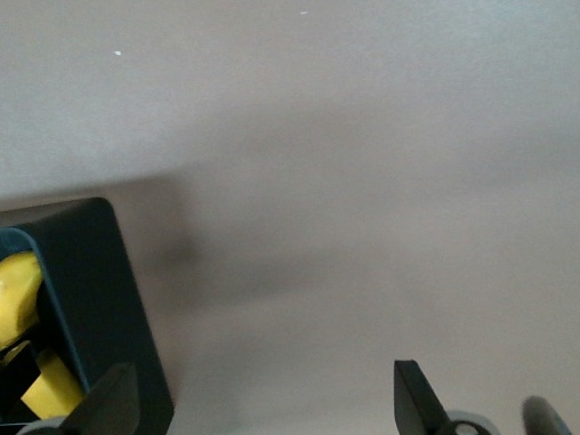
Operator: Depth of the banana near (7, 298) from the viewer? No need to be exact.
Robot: 33 centimetres.
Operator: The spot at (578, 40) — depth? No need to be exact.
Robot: 28 centimetres.
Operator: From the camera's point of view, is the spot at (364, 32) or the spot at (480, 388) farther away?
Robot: The spot at (480, 388).
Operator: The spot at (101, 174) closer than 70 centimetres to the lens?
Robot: Yes.
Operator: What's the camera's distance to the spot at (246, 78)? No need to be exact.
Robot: 31 centimetres.
